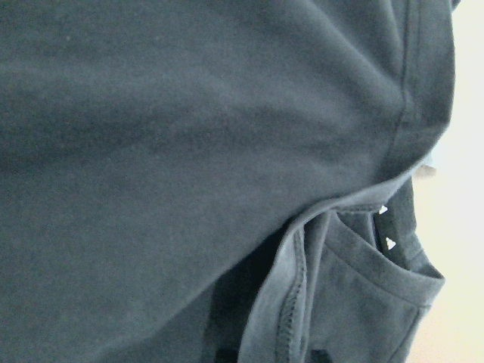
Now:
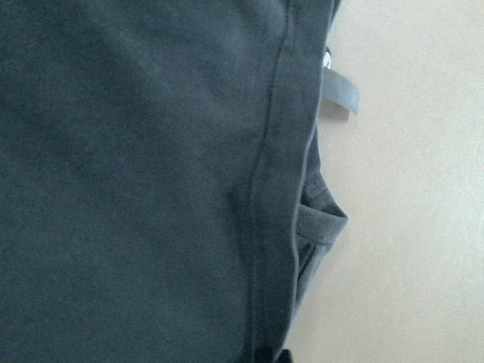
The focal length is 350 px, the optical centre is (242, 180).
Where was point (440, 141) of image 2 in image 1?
out of view
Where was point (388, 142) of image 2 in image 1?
out of view
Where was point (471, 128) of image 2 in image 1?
out of view
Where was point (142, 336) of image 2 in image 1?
out of view
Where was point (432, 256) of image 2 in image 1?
out of view
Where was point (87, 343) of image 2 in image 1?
out of view
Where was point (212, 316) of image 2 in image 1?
out of view
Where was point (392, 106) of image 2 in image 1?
out of view
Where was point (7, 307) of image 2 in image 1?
out of view
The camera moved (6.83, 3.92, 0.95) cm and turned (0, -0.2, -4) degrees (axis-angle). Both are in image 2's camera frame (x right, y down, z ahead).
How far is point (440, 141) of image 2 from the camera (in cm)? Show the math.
Match in image 1: out of view, so can't triangulate
Estimated depth ≈ 22.1 cm
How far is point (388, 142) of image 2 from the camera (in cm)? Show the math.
Match in image 1: out of view, so can't triangulate
Estimated depth ≈ 20.7 cm
